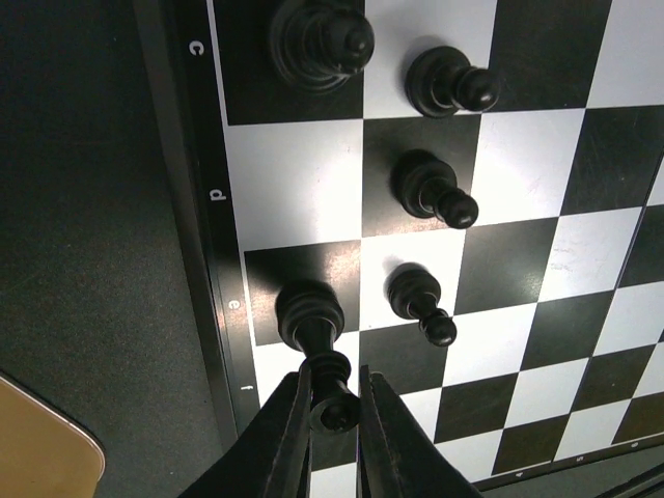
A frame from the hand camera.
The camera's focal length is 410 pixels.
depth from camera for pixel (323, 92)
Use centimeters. roughly 8.7 cm
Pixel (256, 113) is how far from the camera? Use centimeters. roughly 9.1 cm
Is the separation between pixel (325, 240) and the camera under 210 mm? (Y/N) Y
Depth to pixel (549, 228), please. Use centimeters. roughly 12.5 cm
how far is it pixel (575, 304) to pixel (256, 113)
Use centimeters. roughly 12.5 cm
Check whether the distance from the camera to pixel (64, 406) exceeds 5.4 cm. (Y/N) Y
